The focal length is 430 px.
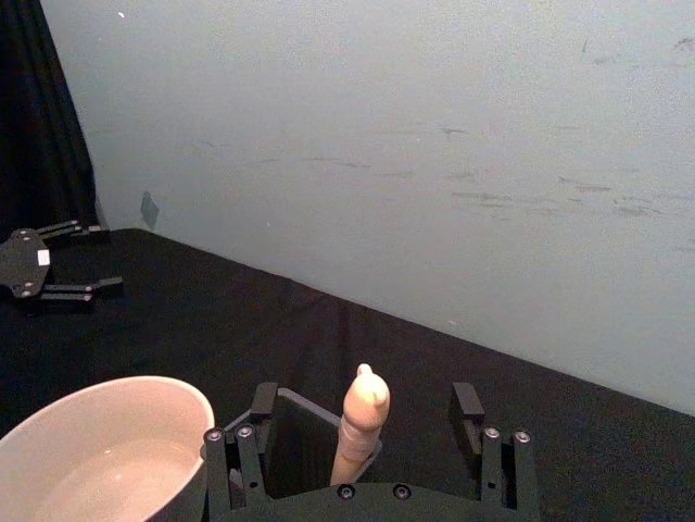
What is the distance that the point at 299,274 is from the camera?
24.09 inches

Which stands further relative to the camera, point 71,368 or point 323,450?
point 71,368

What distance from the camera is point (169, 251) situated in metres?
0.74

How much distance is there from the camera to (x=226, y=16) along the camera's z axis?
53.2 centimetres

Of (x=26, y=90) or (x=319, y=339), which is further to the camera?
(x=26, y=90)

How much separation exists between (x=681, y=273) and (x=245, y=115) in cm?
50.5

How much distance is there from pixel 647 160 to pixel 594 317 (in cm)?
14.2

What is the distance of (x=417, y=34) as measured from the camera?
0.40m

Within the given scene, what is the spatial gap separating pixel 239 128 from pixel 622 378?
0.53m

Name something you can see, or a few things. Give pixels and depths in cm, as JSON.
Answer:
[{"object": "handle", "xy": [362, 424], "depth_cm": 16.2}]

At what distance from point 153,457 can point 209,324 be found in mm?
218

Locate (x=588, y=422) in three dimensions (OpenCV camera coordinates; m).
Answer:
(0.199, 0.132, 0.347)

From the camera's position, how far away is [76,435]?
291mm

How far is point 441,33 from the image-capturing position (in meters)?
0.38

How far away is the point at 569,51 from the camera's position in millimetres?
329

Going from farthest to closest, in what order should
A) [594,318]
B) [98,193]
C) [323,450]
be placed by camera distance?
1. [98,193]
2. [594,318]
3. [323,450]

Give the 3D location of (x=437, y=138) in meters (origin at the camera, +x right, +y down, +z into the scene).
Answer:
(0.091, -0.120, 0.419)

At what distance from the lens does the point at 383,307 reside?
0.53 metres
